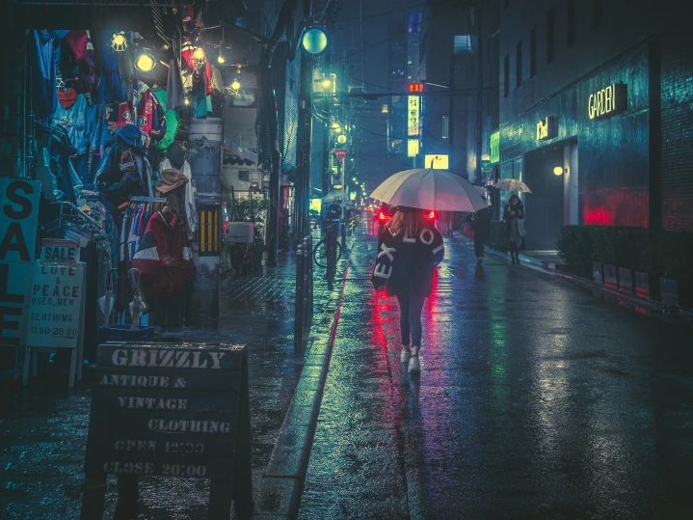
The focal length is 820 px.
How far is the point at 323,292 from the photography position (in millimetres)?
17891

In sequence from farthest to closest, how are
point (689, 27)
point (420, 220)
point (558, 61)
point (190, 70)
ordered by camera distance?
point (558, 61) → point (689, 27) → point (190, 70) → point (420, 220)

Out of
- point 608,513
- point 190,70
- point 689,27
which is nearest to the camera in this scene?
point 608,513

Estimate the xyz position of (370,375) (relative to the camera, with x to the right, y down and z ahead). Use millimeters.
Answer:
(265, 1274, 9015)

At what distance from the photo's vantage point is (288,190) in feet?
129

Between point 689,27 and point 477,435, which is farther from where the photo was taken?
point 689,27

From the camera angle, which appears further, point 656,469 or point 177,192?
point 177,192

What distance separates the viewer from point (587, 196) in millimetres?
25788

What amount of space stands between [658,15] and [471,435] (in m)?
16.0

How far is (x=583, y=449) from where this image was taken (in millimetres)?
6197

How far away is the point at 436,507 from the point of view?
501cm

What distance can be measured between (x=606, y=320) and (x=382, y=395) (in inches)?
259

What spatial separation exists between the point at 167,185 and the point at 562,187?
27.5 m

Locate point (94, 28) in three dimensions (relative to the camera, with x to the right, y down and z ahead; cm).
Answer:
(-286, -263, 931)

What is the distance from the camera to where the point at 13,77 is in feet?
28.7

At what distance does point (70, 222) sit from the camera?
30.4 feet

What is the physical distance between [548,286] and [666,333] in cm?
756

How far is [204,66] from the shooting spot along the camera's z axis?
12.8 meters

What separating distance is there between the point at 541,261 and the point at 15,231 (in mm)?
20883

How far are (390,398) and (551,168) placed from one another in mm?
28818

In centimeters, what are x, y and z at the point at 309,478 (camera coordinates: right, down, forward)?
(-25, 149, 557)

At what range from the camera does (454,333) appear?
478 inches

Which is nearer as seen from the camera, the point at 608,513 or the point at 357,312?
the point at 608,513
